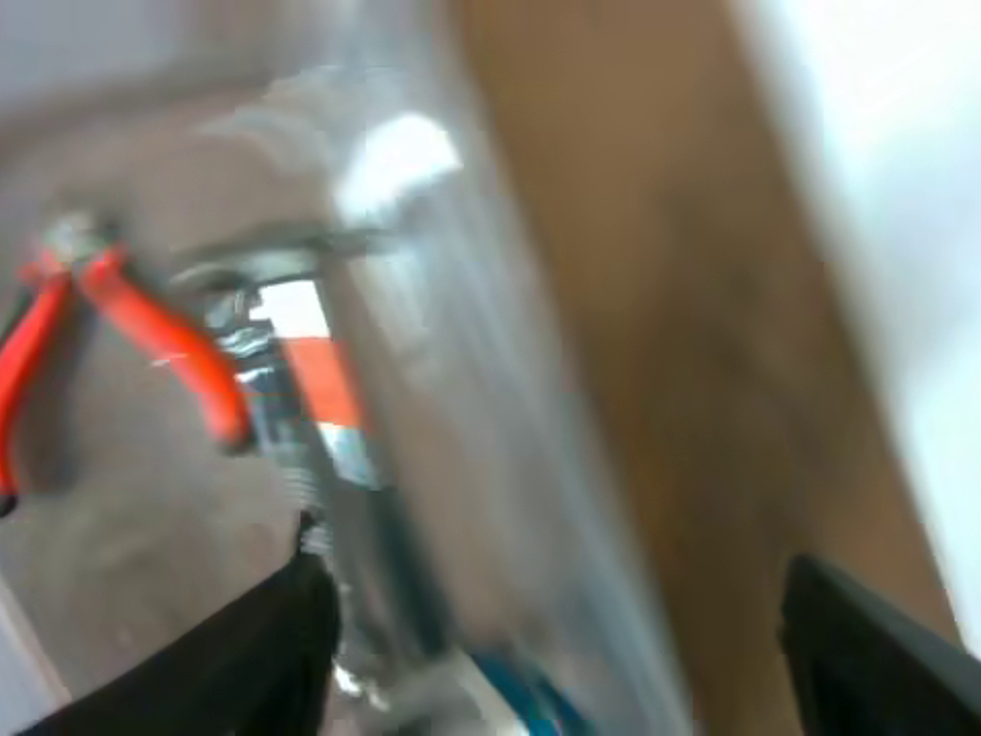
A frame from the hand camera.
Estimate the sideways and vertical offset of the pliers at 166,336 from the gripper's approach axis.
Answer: In the gripper's own frame, pointing the fingers straight at the pliers at 166,336 calls for a shift of 5.9 in left and 0.9 in down.
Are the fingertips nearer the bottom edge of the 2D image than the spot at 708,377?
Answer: Yes.
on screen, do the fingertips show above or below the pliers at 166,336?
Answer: The fingertips appear below the pliers at 166,336 in the image.
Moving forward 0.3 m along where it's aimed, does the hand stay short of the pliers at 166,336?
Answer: No.
